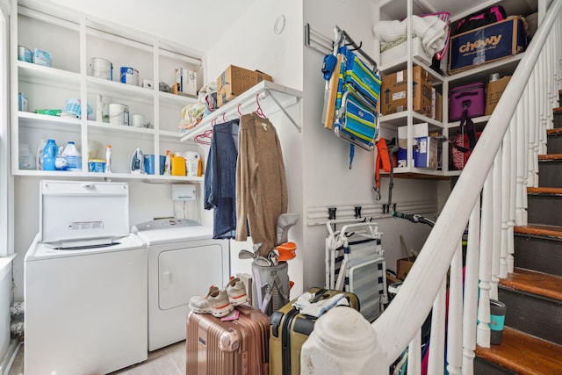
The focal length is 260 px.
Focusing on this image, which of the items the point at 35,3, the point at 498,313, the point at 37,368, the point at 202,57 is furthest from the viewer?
the point at 202,57

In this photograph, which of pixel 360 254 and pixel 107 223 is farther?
pixel 107 223

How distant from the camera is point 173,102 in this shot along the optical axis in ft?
9.91

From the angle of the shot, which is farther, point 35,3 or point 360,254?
point 35,3

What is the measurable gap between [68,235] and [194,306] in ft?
4.68

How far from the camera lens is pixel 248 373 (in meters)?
1.38

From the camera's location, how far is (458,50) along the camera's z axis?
238 centimetres

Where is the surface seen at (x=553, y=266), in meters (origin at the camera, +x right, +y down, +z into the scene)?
(1.29, 0.37, 1.24)

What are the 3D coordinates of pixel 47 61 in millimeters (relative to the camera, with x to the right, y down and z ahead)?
(-2063, -1111, 2318)

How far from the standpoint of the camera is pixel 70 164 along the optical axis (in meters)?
2.38

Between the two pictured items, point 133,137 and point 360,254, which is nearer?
point 360,254

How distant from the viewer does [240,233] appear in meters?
1.62

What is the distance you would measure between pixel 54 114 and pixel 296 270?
99.8 inches

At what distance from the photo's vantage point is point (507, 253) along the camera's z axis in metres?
1.18

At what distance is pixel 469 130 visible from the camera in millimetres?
2307

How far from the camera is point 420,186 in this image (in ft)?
10.0

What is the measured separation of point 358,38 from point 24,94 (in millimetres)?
3017

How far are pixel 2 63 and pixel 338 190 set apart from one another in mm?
2824

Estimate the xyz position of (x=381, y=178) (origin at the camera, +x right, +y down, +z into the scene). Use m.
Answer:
(0.97, -0.08, 2.53)

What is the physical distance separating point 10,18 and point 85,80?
2.07 feet

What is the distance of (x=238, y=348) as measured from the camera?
1.34m

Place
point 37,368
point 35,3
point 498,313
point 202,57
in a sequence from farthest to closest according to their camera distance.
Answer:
point 202,57
point 35,3
point 37,368
point 498,313

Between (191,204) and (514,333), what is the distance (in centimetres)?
301
